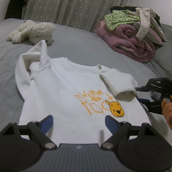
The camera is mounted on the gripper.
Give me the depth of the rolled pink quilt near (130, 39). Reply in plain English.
The depth is 775 mm.
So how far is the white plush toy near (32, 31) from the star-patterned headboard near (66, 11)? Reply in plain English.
Looks like 1946 mm.
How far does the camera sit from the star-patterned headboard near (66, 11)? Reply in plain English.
Looks like 1704 mm.
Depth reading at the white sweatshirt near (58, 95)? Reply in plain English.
It's 194 mm away.
